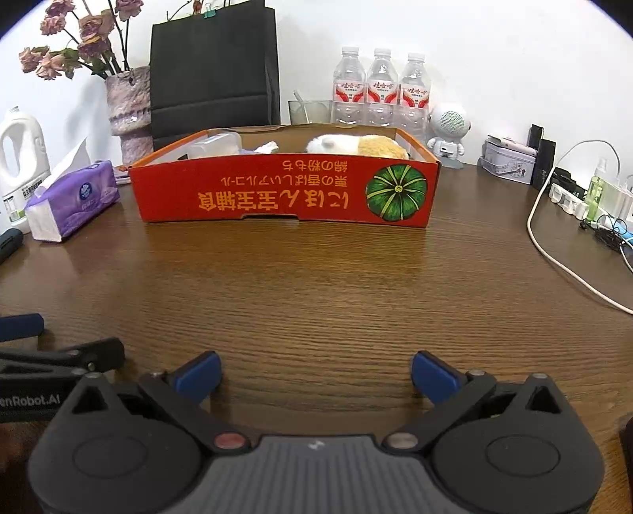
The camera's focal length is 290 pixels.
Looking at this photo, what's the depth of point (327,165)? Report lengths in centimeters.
It's roughly 24.8 centimeters from the lens.

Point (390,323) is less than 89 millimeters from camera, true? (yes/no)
No

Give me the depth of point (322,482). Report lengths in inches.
Around 1.8 inches.

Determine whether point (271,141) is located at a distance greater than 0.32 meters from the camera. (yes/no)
Yes

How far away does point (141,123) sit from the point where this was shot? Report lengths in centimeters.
Depth: 47.2 centimeters.

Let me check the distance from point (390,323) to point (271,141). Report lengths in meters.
That's roughly 0.379 meters.

